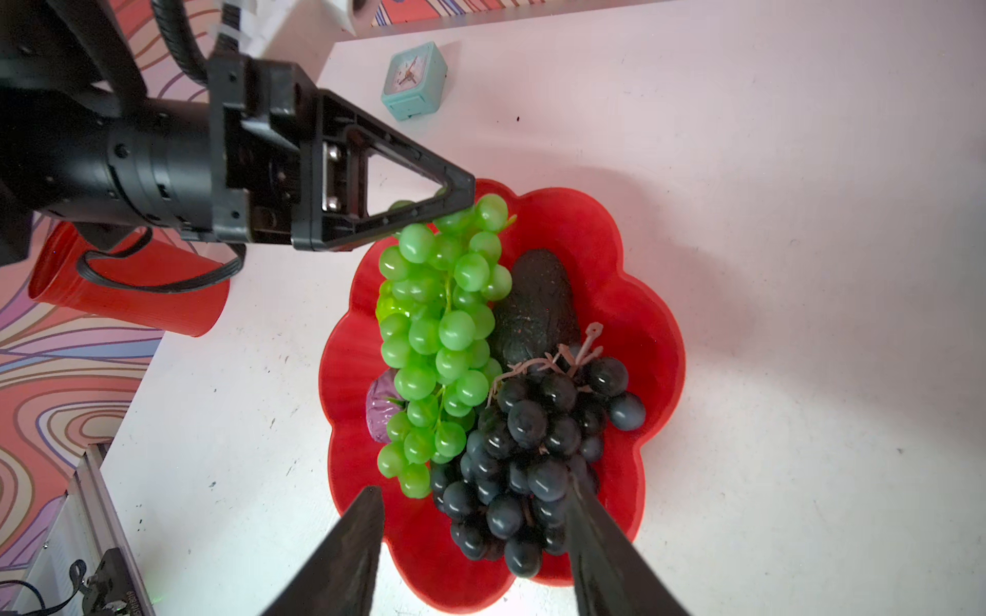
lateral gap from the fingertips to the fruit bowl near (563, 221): 5.7 centimetres right
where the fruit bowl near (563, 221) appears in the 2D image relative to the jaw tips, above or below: above
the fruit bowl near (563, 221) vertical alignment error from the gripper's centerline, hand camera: 3.1 centimetres up
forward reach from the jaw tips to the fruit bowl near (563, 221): 17.6 centimetres
